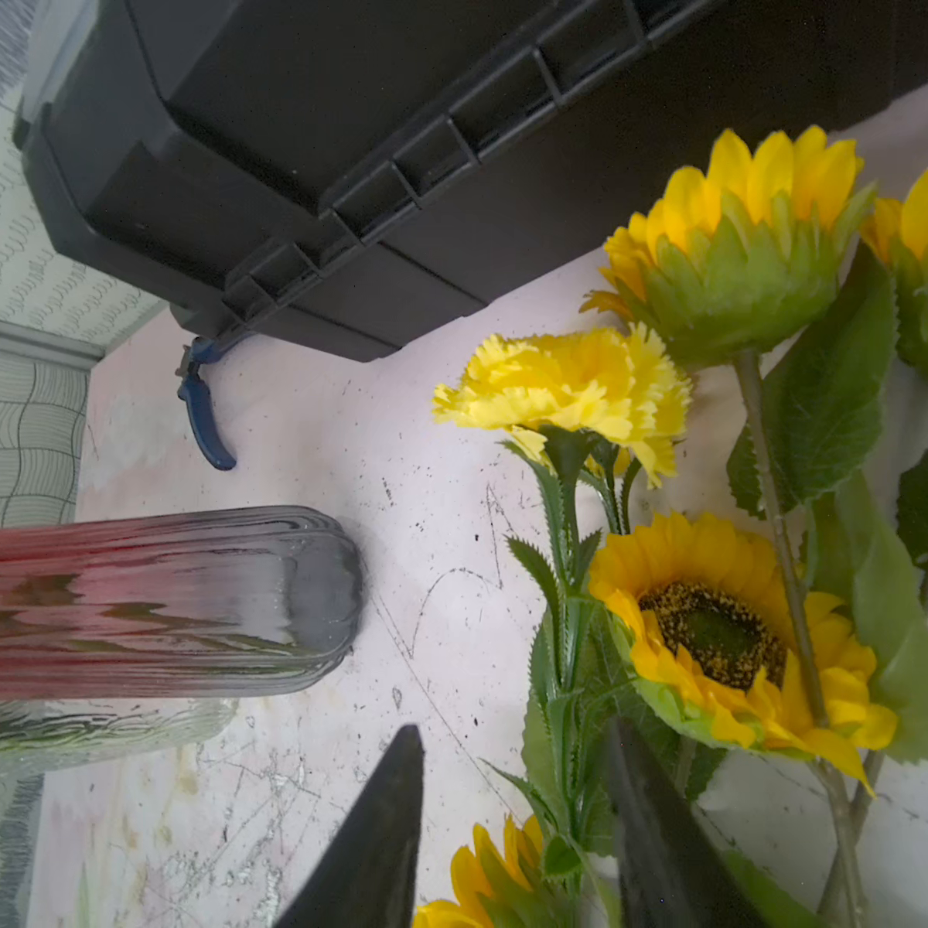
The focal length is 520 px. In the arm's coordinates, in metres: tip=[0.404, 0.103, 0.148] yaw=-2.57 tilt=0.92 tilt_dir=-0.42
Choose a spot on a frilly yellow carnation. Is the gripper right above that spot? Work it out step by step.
Frilly yellow carnation: pixel (568, 393)
Where the gripper would land: (652, 698)
Error right in the picture ≈ 0.002 m
Error up in the picture ≈ 0.071 m
Picture right, in the arm's axes = (cos(yaw), sin(yaw)) = (cos(-2.57), sin(-2.57)) = (-0.841, -0.541)
Picture up, in the arm's axes = (-sin(yaw), cos(yaw)) = (0.541, -0.841)
Move = error right × picture right + error up × picture up = 0.002 × (-0.841, -0.541) + 0.071 × (0.541, -0.841) = (0.037, -0.061) m
Target = tip + move = (0.404, 0.103) + (0.037, -0.061) = (0.441, 0.042) m
Distance to move = √(0.037² + (-0.061)²) = 0.071 m
Lined up (within 0.02 m)? 0.071 ≥ 0.02, so no
